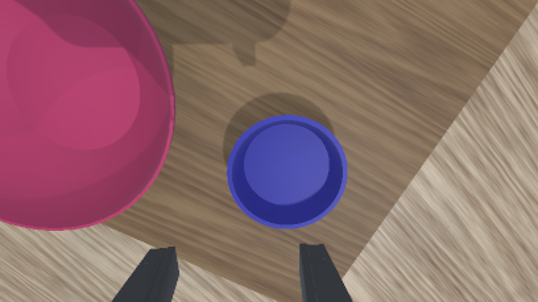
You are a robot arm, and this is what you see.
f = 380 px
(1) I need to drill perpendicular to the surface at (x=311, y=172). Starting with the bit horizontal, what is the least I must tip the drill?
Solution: About 90 degrees
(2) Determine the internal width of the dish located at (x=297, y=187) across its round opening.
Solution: About 6 centimetres
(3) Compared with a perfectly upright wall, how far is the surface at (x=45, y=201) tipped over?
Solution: About 29 degrees
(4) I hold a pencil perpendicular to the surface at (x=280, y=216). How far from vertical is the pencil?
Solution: About 72 degrees
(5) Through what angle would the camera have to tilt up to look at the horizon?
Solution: About 74 degrees
